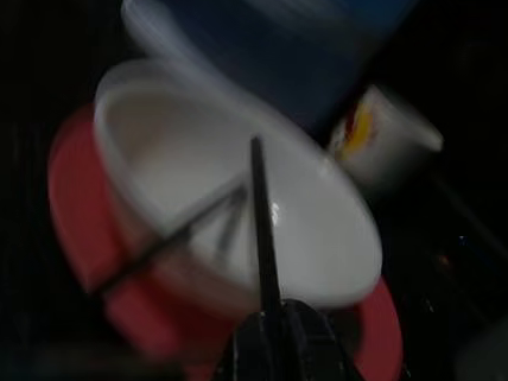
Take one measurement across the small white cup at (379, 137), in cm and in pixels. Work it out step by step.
Actual span ≈ 7.5 cm
Opposite edges: (356, 106), (407, 172)
Span in pixels = √((407 − 356)² + (172 − 106)²) = 83 px
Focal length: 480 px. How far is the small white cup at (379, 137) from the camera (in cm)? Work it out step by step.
Distance from the camera = focal length × actual span ÷ span in pixels = 480 × 7.5 ÷ 83 = 43.4 cm
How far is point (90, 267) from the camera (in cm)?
18.4
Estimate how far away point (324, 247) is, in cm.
25.8
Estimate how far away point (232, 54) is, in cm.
43.2
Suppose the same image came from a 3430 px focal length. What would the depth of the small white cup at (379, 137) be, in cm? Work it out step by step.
Distance from the camera = focal length × actual span ÷ span in pixels = 3430 × 7.5 ÷ 83 = 309.9 cm
